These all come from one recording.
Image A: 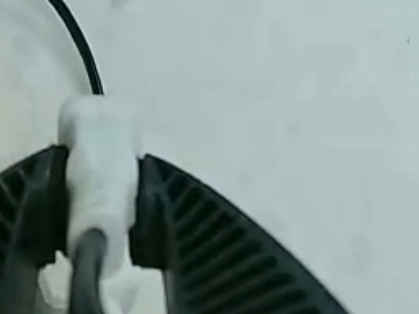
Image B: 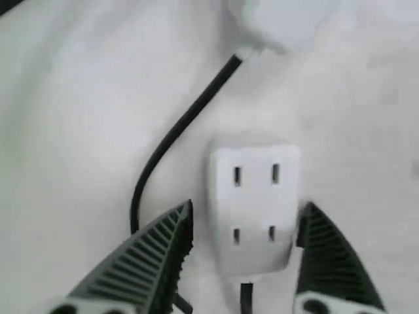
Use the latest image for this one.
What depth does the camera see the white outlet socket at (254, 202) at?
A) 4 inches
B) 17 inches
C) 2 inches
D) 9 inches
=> A
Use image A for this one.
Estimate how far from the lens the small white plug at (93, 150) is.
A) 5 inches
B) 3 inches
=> A
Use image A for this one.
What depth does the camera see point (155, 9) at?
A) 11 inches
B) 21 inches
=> A
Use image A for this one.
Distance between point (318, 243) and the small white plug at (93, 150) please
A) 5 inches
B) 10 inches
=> A
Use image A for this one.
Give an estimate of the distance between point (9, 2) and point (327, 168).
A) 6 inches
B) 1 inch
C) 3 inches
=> A
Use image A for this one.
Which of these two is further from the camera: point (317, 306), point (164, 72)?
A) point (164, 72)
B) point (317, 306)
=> A
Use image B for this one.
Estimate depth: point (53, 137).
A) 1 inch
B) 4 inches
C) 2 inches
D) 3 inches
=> B
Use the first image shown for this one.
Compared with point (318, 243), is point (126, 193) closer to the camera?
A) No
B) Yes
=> B
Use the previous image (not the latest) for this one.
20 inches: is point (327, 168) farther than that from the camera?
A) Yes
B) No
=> B
